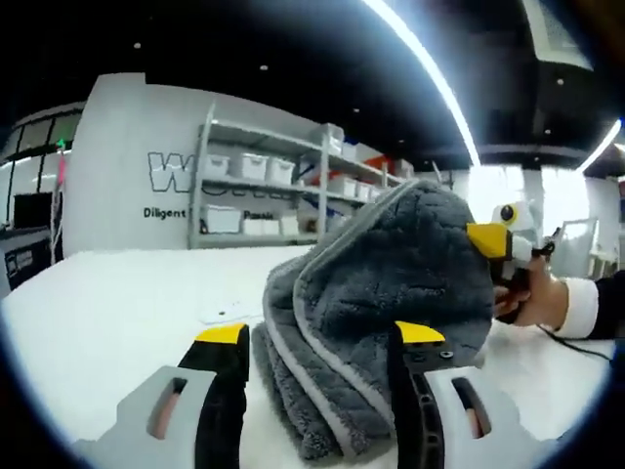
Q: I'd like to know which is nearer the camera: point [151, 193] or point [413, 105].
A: Point [151, 193] is closer to the camera.
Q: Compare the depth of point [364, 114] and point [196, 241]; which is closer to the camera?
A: It looks like point [196, 241] is nearer.
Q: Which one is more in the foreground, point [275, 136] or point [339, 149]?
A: It's point [275, 136].
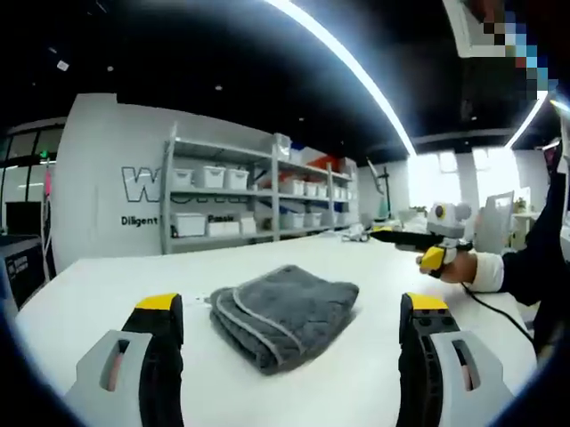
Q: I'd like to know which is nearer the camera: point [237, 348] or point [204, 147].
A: Point [237, 348] is closer to the camera.
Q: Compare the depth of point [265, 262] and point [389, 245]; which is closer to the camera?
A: It looks like point [265, 262] is nearer.
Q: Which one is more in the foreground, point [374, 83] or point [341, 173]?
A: It's point [374, 83].
